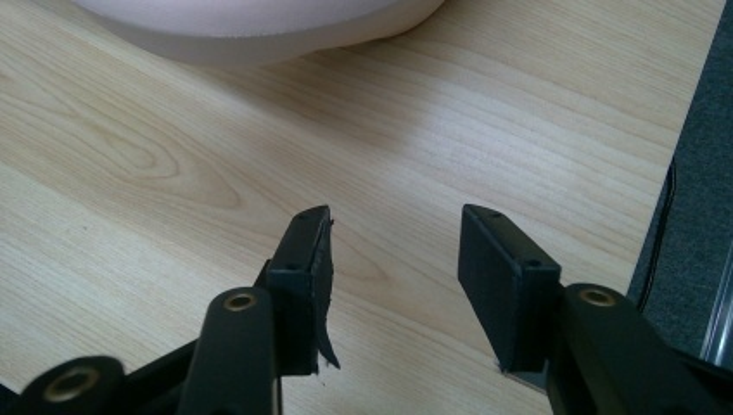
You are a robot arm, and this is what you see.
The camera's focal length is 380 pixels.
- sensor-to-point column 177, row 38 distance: 9.9 cm.
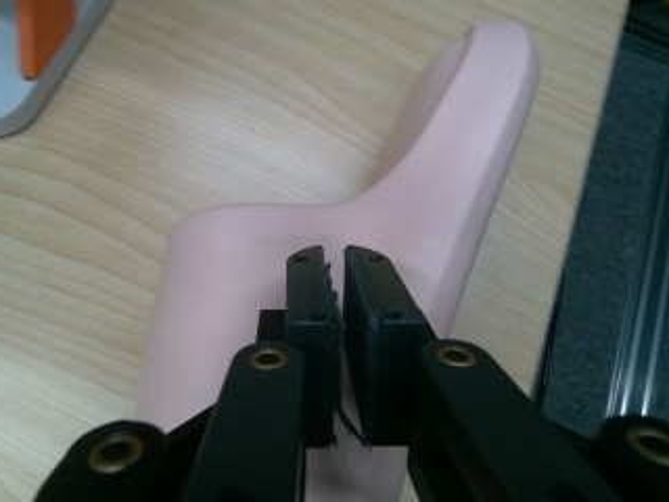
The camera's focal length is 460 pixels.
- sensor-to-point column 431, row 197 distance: 17.0 cm.
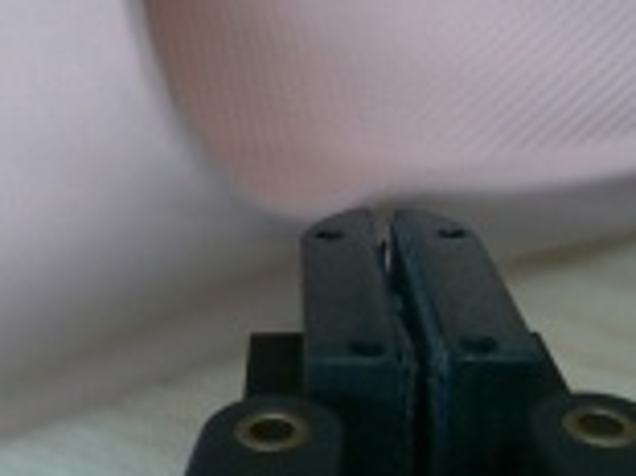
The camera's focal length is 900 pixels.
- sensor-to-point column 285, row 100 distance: 17.4 cm.
